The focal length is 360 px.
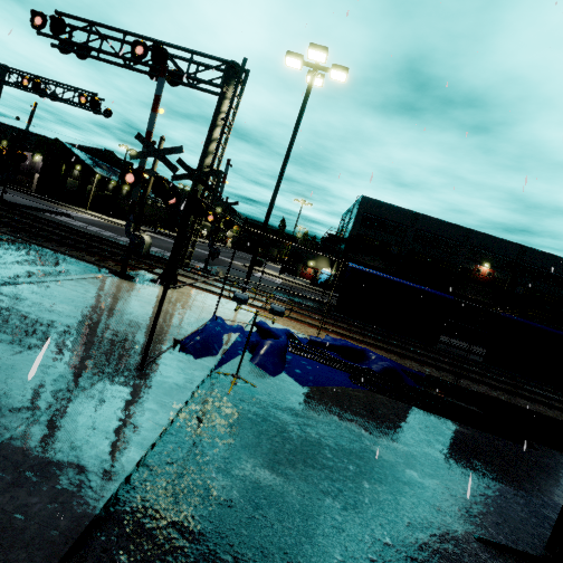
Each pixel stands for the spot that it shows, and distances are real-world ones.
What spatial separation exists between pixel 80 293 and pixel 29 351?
4.11m

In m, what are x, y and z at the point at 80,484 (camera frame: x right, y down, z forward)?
(-1.82, 1.84, 3.17)

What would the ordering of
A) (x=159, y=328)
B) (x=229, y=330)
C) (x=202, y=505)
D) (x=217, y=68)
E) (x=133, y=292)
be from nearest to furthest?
(x=202, y=505)
(x=159, y=328)
(x=229, y=330)
(x=133, y=292)
(x=217, y=68)

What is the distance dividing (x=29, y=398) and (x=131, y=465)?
1.59 m

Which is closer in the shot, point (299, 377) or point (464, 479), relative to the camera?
point (464, 479)

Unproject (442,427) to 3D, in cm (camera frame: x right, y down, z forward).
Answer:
(381, 347, 875)

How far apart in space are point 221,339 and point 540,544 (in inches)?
266

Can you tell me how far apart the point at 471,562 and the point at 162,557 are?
3580mm

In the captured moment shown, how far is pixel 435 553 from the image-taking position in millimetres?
4209

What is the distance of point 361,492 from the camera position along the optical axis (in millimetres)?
4889

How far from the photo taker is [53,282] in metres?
9.09

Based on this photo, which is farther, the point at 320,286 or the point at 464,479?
the point at 320,286

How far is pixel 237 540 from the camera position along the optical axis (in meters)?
3.38

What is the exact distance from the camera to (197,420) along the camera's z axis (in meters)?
5.20

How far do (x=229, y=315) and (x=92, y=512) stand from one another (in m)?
9.42

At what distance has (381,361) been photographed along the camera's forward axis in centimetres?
1140

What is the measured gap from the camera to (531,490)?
687cm

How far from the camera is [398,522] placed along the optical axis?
4.53 metres

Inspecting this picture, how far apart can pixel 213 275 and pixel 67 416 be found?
18.0 m

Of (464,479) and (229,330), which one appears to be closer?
(464,479)

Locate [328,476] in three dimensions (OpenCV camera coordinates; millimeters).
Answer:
(639, 2679, 4983)

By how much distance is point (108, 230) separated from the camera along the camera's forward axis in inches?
1274

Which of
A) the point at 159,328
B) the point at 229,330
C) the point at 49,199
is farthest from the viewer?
the point at 49,199
